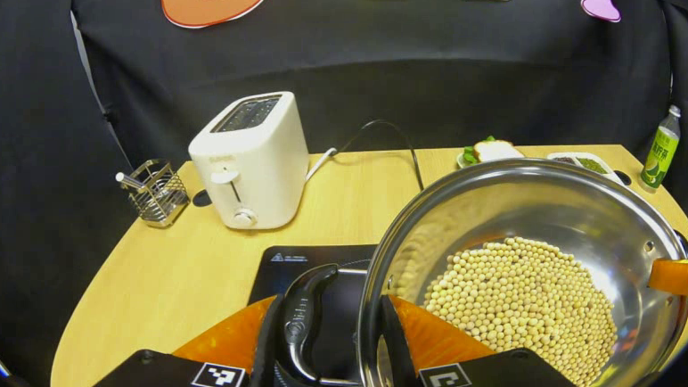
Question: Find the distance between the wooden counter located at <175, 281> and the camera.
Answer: 0.324 meters

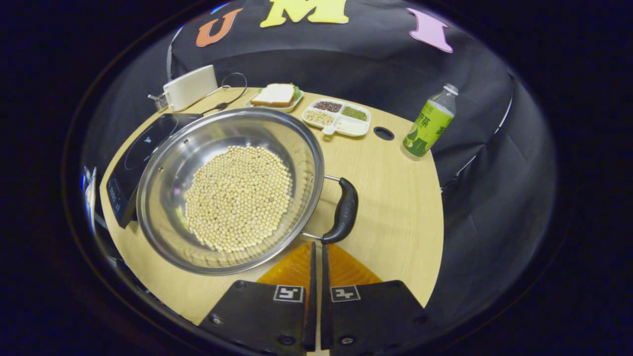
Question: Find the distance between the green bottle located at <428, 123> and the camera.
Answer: 0.232 meters

